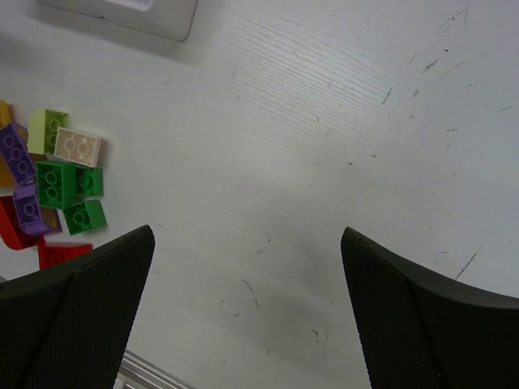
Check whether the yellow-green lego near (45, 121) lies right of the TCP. Nope.
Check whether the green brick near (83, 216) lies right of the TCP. Nope.
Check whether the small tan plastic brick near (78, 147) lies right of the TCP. Nope.
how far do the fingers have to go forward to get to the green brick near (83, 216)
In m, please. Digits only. 0.116
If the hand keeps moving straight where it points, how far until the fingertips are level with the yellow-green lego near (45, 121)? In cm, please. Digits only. 18.5
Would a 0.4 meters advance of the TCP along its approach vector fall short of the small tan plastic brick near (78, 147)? Nope.
